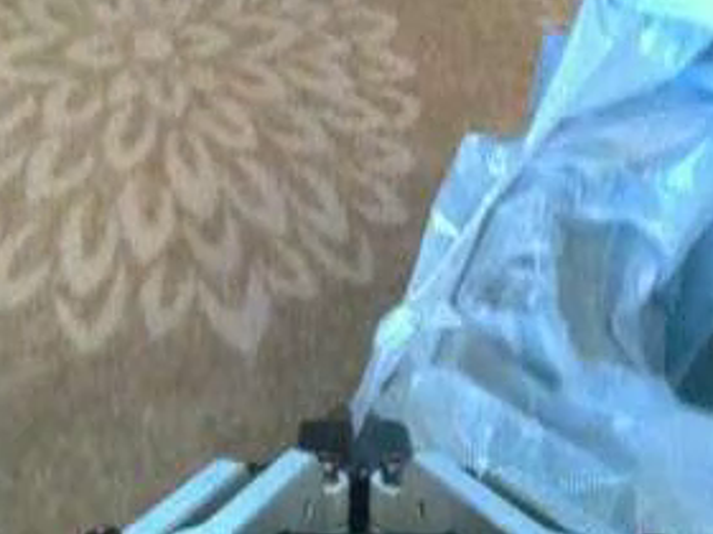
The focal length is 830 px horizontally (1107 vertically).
For my depth test, please say which of pixel column 324, row 250 and pixel column 648, row 8 is the farther object. Tell me briefly.
Pixel column 324, row 250.
For my depth test, please say which of pixel column 383, row 67 and pixel column 64, row 247 is the farther object. Tell me briefly.
Pixel column 383, row 67.
For my depth test, please say which of pixel column 477, row 31 and pixel column 57, row 486 is the farther object. Tell me briefly.
Pixel column 477, row 31.
What's the camera's distance to pixel column 360, row 265? Answer in a sentence.
Its depth is about 23.0 inches.
Not the pixel distance, the real one: how far is pixel column 57, row 486 from pixel column 324, row 250? Tell me briefly.
Roughly 8.6 inches.
